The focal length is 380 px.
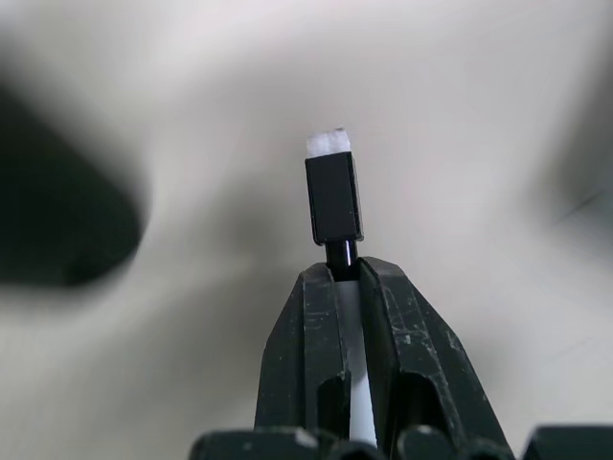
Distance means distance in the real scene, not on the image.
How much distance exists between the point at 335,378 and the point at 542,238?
0.10 m

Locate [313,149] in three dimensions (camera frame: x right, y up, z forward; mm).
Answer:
(2, 21, 98)

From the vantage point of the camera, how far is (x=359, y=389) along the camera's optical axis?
8.8cm

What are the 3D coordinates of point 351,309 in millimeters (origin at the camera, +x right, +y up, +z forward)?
(11, -18, 90)

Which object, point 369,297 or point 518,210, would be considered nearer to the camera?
point 369,297

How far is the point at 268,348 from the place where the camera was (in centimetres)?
6.7

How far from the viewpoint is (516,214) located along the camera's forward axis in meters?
0.12

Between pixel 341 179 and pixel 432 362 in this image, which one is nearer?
pixel 432 362

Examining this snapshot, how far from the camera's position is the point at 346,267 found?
0.09 m

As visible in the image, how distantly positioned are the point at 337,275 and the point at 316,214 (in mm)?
16

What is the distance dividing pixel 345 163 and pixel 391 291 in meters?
0.04

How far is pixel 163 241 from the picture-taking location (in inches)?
5.40

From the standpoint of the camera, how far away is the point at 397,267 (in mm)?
88

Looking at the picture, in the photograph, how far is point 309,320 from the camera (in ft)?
0.23

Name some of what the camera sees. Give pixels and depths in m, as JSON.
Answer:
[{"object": "black-capped marker", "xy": [333, 200], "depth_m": 0.095}]

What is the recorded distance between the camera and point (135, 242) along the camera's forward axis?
0.458ft

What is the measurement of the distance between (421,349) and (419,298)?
13 millimetres

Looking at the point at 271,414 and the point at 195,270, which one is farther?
the point at 195,270
